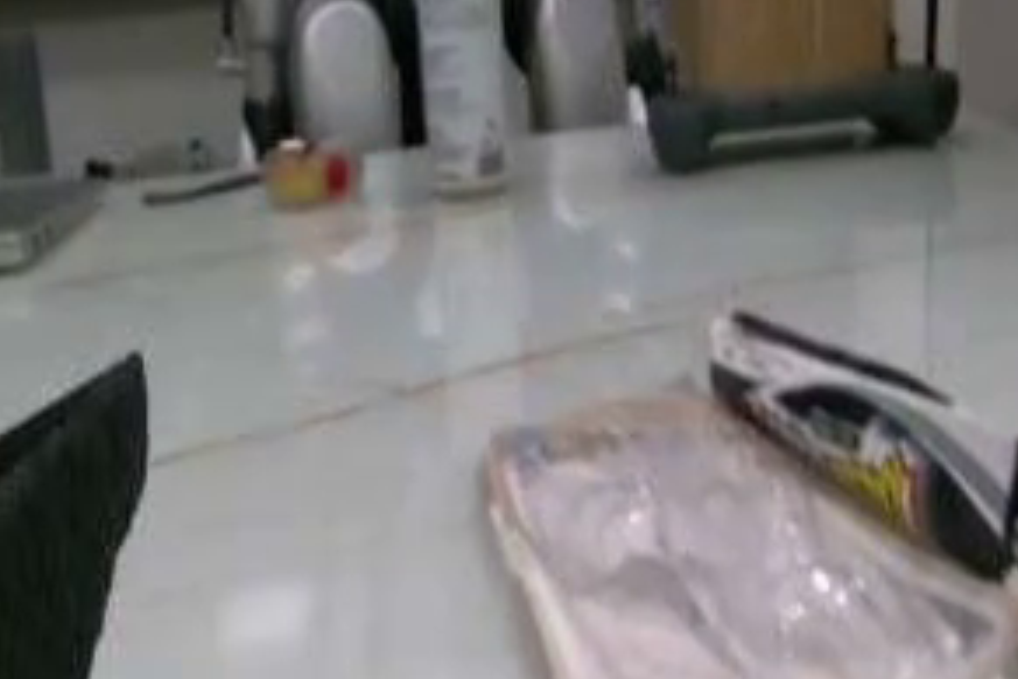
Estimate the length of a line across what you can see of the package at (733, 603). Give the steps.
Physical size ≈ 11.2 cm
Edges: (540, 652), (926, 555)
Size in the image = √((926 - 540)² + (652 - 555)²) = 398 px
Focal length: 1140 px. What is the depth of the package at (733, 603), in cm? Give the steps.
Depth = focal length × physical size / size in the image = 1140 × 11.2 / 398 = 32.1 cm
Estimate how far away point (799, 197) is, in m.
0.691
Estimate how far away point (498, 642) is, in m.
0.321
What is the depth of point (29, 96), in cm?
199.9
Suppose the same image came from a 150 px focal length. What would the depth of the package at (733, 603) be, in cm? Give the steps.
Depth = focal length × physical size / size in the image = 150 × 11.2 / 398 = 4.2 cm
